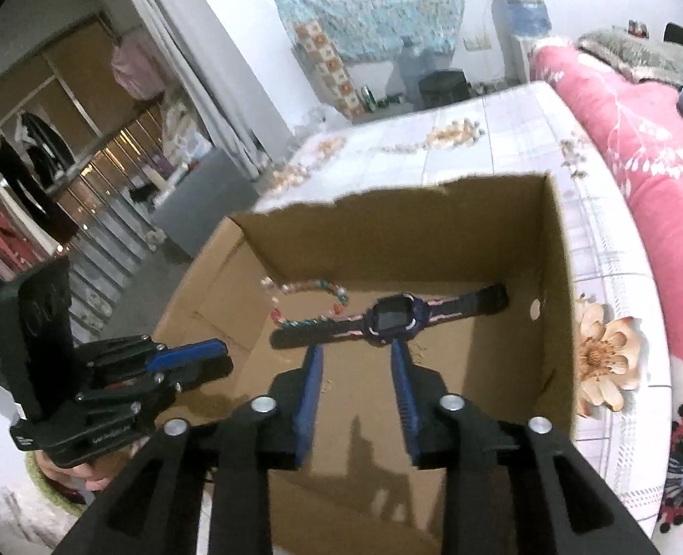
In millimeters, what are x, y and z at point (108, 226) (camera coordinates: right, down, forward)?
(-1973, -422, 1913)

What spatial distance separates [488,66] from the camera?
1396 millimetres

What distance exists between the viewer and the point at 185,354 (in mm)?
173

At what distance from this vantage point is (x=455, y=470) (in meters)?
0.055

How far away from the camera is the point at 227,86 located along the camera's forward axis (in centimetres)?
145.3

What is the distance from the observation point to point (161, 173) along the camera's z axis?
1.497 meters

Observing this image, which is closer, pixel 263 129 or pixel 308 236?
pixel 308 236

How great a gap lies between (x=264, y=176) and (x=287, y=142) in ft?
0.894

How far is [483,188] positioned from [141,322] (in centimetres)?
197.0

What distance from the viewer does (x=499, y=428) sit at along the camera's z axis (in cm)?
6.5

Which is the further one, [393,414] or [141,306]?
[141,306]

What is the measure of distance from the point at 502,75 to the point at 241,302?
6.853 ft

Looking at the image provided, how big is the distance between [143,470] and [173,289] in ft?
5.854

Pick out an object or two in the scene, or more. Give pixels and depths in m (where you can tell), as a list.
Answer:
- coloured bead bracelet [310, 295]
- pink quilt [673, 208]
- white floral bedspread [527, 126]: 0.337 m
- open cardboard box [559, 295]: 0.121 m
- purple watch [397, 319]: 0.250 m

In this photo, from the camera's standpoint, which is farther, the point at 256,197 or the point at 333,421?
the point at 256,197

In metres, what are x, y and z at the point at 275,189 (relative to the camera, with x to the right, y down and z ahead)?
(-0.133, -0.175, 0.567)

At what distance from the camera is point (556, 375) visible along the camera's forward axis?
0.355ft

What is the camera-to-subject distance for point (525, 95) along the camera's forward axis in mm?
382
